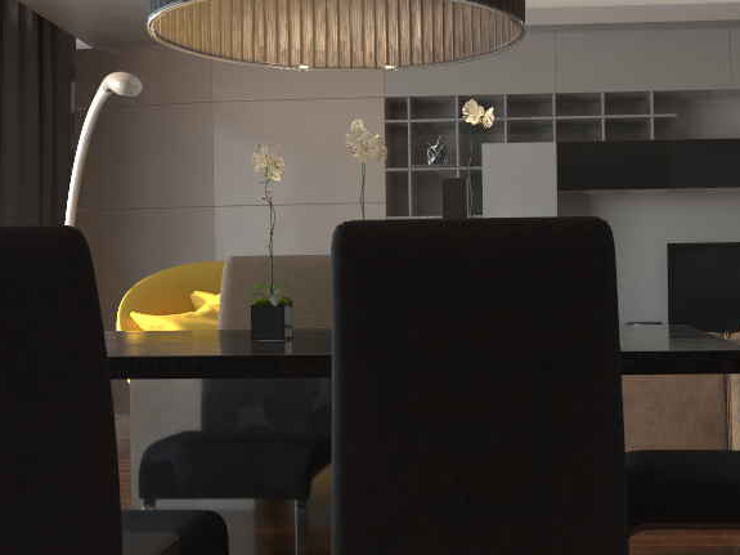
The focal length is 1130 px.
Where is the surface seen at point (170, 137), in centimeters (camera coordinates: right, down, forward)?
(-133, -94, 781)

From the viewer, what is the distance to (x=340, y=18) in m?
2.33

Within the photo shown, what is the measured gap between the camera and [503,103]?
776cm

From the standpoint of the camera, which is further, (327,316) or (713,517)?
(327,316)

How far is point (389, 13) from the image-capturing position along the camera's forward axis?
2.28 metres

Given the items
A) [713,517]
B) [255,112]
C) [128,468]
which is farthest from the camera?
[255,112]

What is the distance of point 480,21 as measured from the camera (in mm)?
2339

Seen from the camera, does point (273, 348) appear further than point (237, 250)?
No

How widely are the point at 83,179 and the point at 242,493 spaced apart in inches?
234

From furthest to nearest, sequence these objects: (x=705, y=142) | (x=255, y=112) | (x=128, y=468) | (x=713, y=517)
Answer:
(x=255, y=112)
(x=705, y=142)
(x=128, y=468)
(x=713, y=517)

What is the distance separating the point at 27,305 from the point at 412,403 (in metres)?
0.53

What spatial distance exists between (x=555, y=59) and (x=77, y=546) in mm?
6226

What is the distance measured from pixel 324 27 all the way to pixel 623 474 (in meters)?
1.29

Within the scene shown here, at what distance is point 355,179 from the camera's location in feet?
24.8

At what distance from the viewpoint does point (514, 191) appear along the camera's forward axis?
24.2ft

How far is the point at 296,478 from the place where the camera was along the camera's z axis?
2431mm

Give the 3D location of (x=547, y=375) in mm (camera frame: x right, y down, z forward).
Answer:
(235, 129, 1481)

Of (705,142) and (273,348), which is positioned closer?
(273,348)

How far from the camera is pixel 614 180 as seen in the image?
7280mm

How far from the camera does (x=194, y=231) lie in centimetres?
776

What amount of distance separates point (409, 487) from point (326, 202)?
20.1 feet

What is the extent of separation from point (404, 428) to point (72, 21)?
20.4ft

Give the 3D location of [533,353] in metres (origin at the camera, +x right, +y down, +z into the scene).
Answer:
(0.22, 0.10, 1.48)
